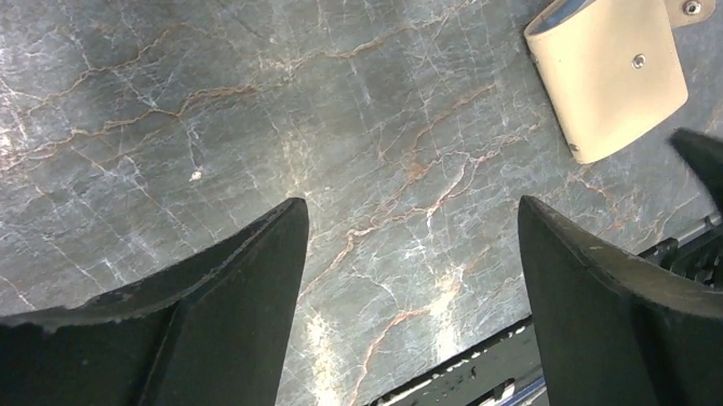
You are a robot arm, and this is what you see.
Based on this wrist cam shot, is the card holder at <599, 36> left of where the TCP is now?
No
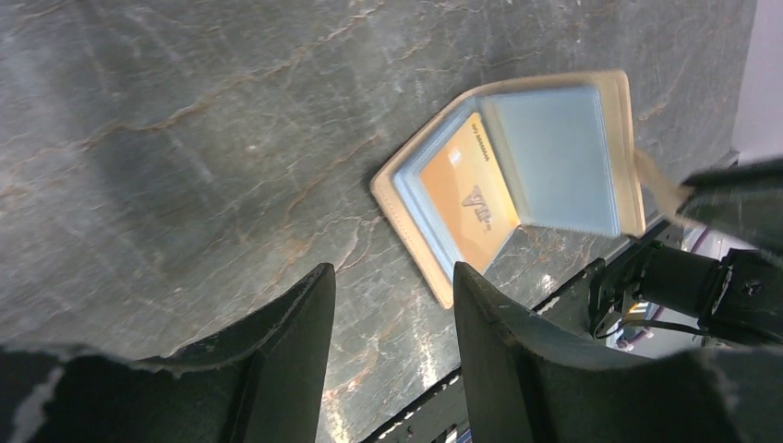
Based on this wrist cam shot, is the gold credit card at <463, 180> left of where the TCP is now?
No
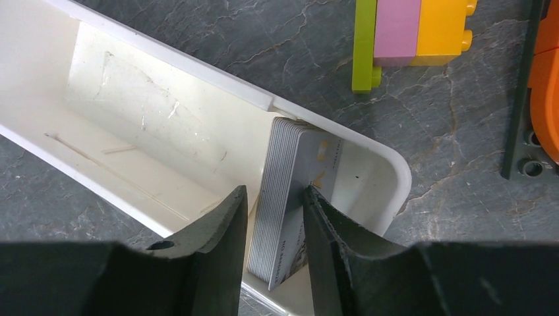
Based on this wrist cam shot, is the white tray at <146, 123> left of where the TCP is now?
Yes
